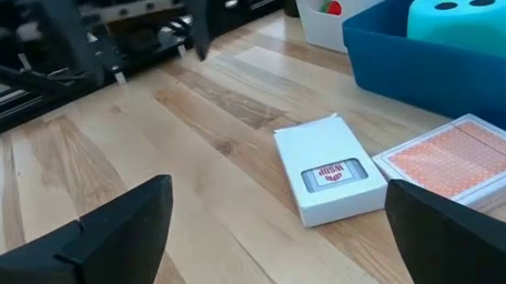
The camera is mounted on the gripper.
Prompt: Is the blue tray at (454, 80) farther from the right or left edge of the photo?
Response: left

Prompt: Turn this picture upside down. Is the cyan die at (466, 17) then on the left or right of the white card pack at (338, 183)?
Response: left

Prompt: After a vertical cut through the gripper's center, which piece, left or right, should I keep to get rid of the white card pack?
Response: left

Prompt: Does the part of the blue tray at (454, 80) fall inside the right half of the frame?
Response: yes

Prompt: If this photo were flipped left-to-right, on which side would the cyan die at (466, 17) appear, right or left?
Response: left

